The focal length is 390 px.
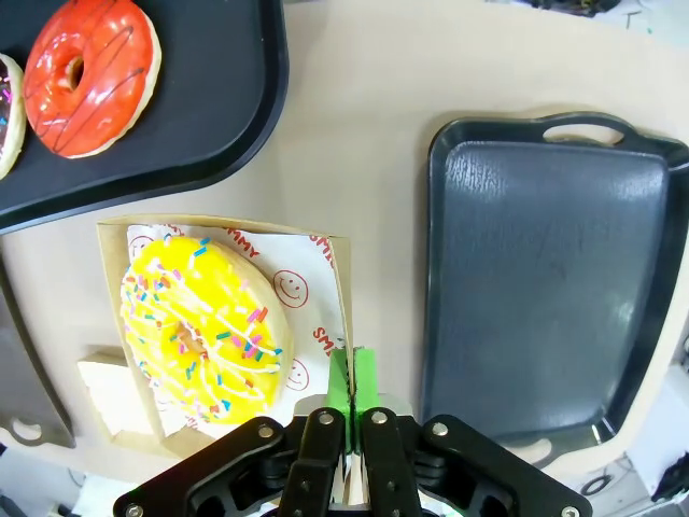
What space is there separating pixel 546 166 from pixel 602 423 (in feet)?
1.204

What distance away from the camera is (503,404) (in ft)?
1.312

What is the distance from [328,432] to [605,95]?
1.173 ft

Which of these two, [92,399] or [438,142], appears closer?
[438,142]

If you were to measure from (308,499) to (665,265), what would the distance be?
432 millimetres

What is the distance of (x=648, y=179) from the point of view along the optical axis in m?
0.297

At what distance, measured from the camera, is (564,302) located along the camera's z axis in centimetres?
34.8

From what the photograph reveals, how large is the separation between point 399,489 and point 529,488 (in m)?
0.030

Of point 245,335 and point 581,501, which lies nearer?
point 581,501

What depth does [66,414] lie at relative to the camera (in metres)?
0.442

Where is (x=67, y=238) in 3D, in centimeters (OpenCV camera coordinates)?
(-29.1, -3.0, 33.6)

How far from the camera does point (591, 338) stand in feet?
1.201

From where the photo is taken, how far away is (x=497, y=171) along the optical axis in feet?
0.993

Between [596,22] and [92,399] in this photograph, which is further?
[92,399]

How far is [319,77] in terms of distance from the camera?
0.921ft

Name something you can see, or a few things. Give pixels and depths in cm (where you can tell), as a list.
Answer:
- paper-lined cardboard box (329, 282): 14.8 cm
- yellow donut (200, 330): 14.9 cm
- red donut (92, 59)
- large black tray (538, 268): 33.4 cm

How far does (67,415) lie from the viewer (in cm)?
44.3

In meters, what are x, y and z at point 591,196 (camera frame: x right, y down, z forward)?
(0.226, -0.065, 0.306)
